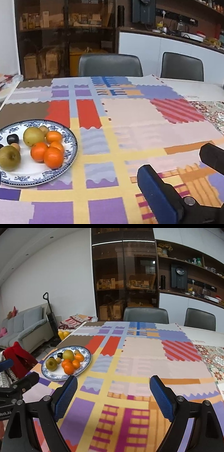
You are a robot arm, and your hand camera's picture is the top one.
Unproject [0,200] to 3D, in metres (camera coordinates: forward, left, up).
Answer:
(0.206, 0.180, -0.154)

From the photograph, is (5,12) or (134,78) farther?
(5,12)

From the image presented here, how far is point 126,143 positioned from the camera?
39.5cm

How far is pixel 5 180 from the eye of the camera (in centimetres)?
23.2

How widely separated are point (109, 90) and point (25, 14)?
1.135m

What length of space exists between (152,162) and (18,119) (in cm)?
37.6

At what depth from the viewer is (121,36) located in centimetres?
123.2

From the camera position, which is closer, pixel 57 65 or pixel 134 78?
pixel 134 78

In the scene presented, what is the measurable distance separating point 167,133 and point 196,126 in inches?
5.40

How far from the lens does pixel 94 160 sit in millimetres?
333

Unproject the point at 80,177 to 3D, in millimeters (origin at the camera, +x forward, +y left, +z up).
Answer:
(290, 55, -122)

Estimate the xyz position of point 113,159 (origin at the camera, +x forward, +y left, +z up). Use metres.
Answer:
(0.344, -0.006, -0.099)

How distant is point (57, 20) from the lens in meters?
1.193

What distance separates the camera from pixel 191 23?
5.603ft

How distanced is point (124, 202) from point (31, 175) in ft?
0.576

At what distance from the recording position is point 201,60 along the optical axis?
1522mm

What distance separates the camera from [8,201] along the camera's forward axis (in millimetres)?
210

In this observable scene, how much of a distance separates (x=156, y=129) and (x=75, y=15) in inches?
52.96

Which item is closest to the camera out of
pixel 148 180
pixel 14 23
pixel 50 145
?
pixel 148 180

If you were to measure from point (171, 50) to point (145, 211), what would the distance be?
1.448 metres

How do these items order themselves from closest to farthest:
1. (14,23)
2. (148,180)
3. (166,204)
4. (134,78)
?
(166,204)
(148,180)
(134,78)
(14,23)

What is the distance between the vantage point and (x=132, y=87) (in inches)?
28.71

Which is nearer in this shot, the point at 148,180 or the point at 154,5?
the point at 148,180
